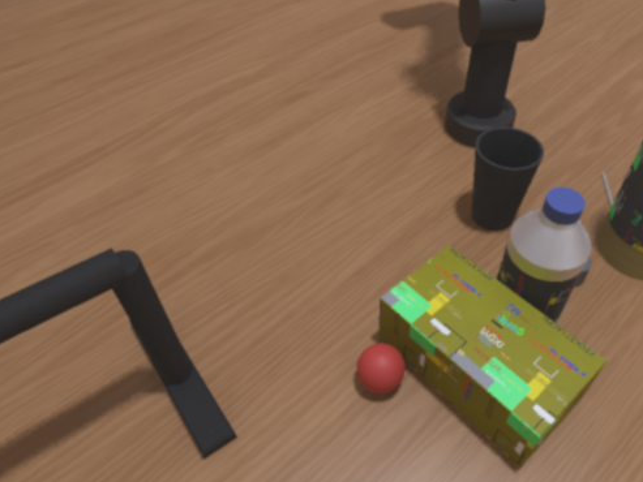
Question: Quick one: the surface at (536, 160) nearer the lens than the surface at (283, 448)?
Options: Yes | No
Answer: No

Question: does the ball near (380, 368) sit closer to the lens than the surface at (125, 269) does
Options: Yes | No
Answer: No

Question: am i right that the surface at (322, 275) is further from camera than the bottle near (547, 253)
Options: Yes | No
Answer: Yes

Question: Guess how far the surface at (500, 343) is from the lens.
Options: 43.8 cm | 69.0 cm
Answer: 43.8 cm

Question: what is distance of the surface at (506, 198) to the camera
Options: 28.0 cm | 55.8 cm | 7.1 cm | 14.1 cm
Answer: 55.8 cm

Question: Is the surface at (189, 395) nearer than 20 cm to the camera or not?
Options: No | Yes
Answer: No

